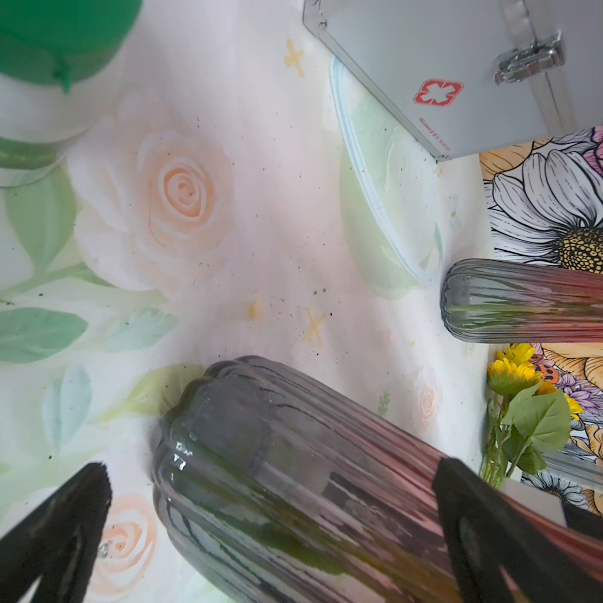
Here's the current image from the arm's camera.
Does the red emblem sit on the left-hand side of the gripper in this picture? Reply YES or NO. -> NO
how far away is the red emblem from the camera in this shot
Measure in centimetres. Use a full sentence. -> The depth of the red emblem is 29 centimeters.
